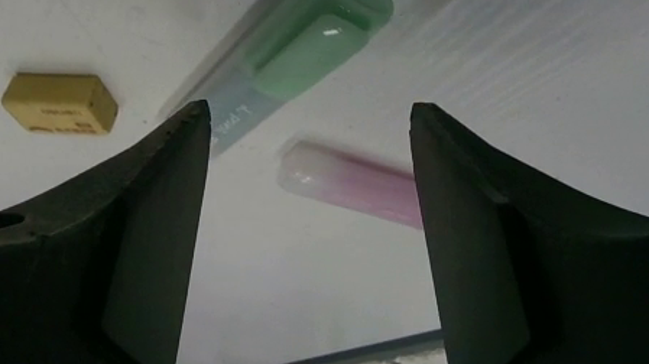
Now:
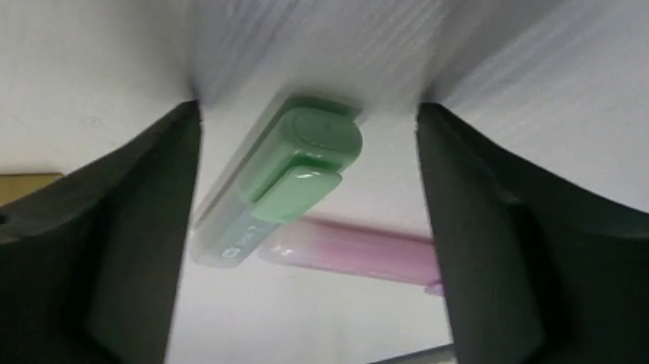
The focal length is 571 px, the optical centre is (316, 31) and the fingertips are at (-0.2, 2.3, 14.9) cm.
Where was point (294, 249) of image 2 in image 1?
[313, 177]
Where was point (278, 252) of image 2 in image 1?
[296, 178]
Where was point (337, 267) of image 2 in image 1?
[351, 203]
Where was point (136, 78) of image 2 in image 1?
out of view
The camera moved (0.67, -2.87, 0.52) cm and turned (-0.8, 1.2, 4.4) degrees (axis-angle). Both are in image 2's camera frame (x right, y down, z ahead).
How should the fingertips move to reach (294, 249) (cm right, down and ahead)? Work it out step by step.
In image 1: (313, 177)
Lens distortion: small
Without the rotation = (313, 177) rotated by (0.8, -1.2, -4.4) degrees = (312, 169)
Shift in y = 169 − 249 = -80 px
Pixels from centre = 169 − 31 = 138 px
Depth = (focal length × move down − pixels from centre × move ahead) / shift = (571 × (-2.87) − 138 × 0.52) / (-80) = (-1638.77 − 71.76) / (-80) = -1710.53 / (-80) = 21.4 cm
Right of the camera = (x − centre x) × depth / focal length = (294 − 316) × 21.4 / 571 = -0.8 cm
Down from the camera = (y − centre y) × depth / focal length = (249 − 31) × 21.4 / 571 = 8.2 cm
From the fingertips = (right, down, depth) − fingertips = (-0.8, 8.2, 21.4) − (-0.2, 2.3, 14.9) = (-0.6, 5.9, 6.5) cm
Would closing now pinch that exact spot? no
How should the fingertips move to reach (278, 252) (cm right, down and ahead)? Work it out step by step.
In image 1: (296, 178)
Lens distortion: small
Without the rotation = (296, 178) rotated by (0.8, -1.2, -4.4) degrees = (295, 171)
Shift in y = 171 − 252 = -81 px
Pixels from centre = 171 − 31 = 140 px
Depth = (focal length × move down − pixels from centre × move ahead) / shift = (571 × (-2.87) − 140 × 0.52) / (-81) = (-1638.77 − 72.8) / (-81) = -1711.57 / (-81) = 21.1 cm
Right of the camera = (x − centre x) × depth / focal length = (278 − 316) × 21.1 / 571 = -1.4 cm
Down from the camera = (y − centre y) × depth / focal length = (252 − 31) × 21.1 / 571 = 8.2 cm
From the fingertips = (right, down, depth) − fingertips = (-1.4, 8.2, 21.1) − (-0.2, 2.3, 14.9) = (-1.2, 5.9, 6.2) cm
Would closing now pinch that exact spot? no
